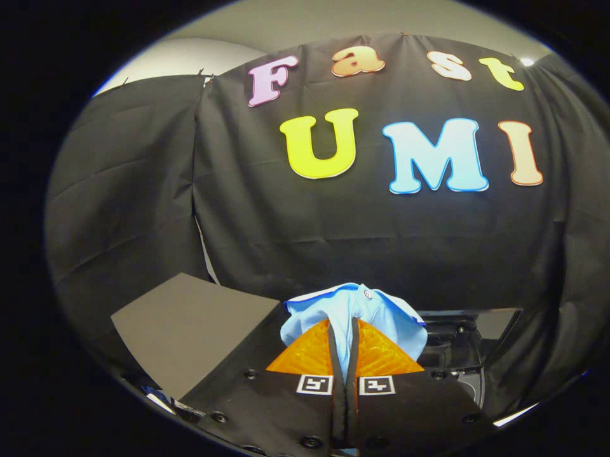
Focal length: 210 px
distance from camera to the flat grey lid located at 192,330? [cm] about 27.7 cm
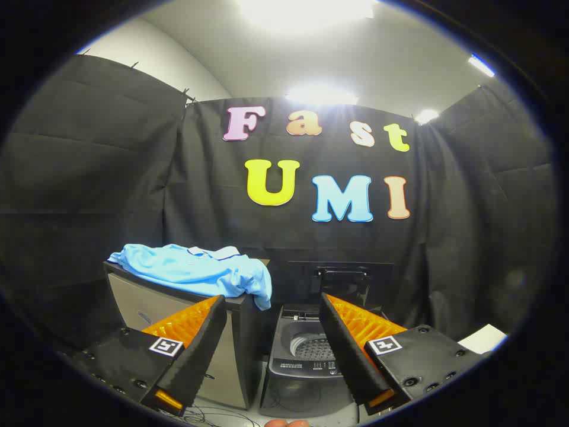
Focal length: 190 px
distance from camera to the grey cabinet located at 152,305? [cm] about 29.9 cm
